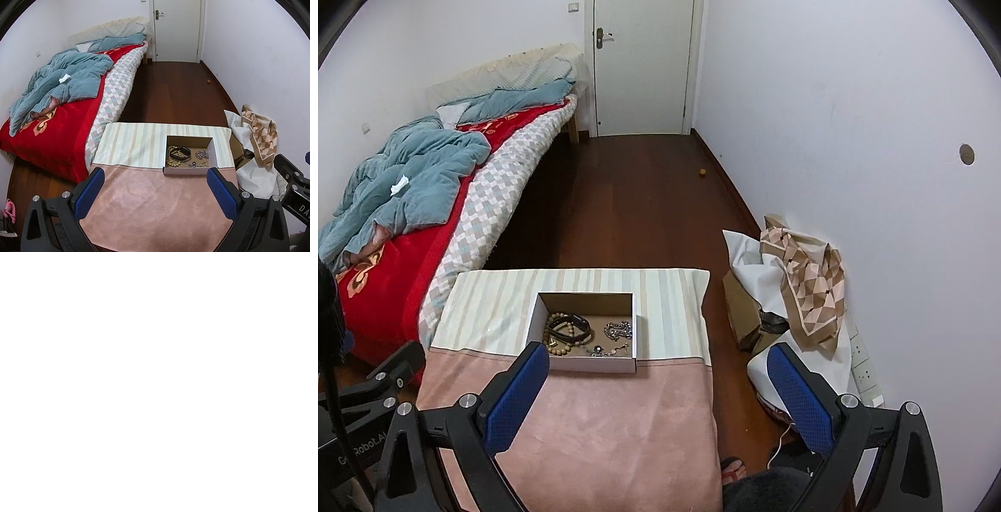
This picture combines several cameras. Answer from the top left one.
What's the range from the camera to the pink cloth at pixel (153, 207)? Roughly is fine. Looks like 34 centimeters.
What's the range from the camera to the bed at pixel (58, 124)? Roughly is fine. Looks like 51 centimeters.
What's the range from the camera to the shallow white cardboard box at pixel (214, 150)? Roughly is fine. Looks like 40 centimeters.
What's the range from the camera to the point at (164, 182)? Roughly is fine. Looks like 40 centimeters.
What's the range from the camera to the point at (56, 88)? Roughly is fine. Looks like 61 centimeters.
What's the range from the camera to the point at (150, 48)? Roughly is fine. Looks like 199 centimeters.
